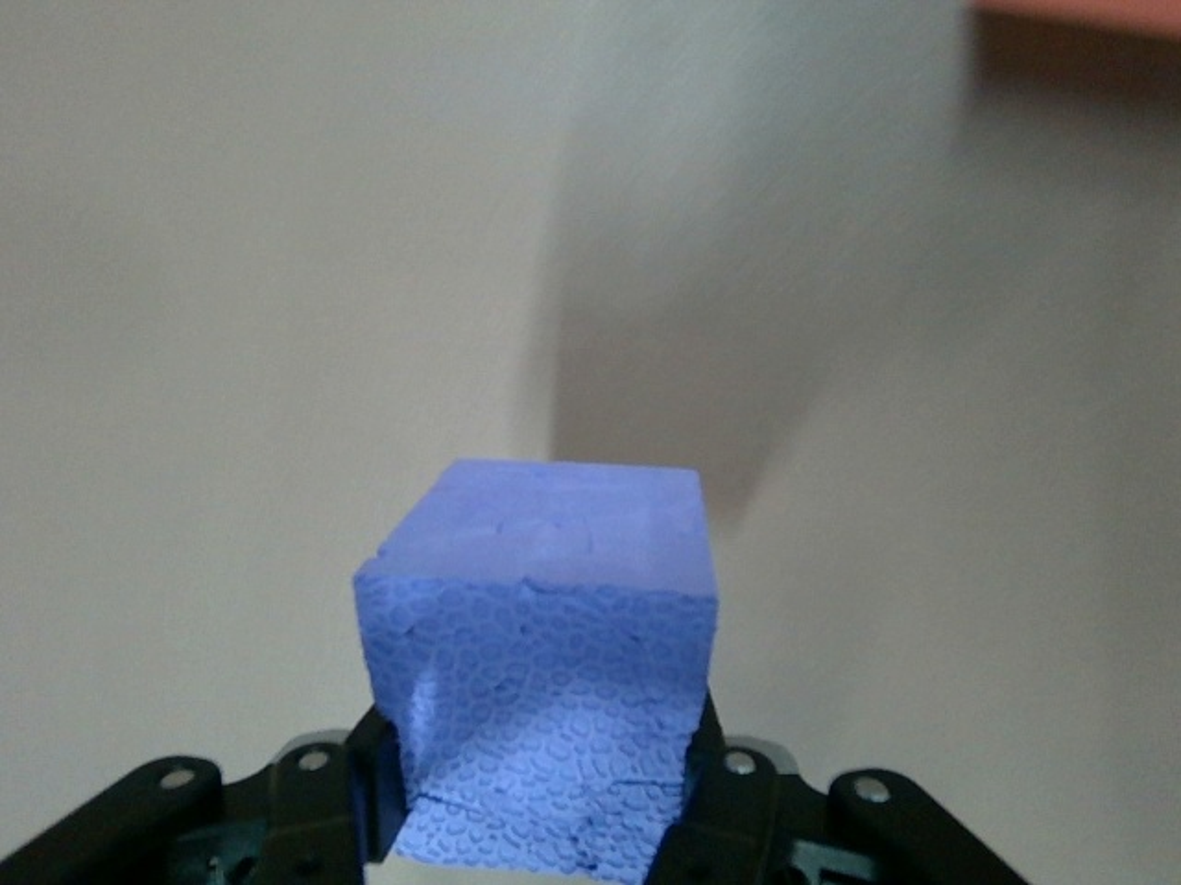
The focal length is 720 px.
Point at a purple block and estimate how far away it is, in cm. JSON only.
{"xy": [539, 600], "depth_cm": 11.5}
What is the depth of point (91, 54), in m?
0.222
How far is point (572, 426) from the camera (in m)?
0.227
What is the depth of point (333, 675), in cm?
26.0
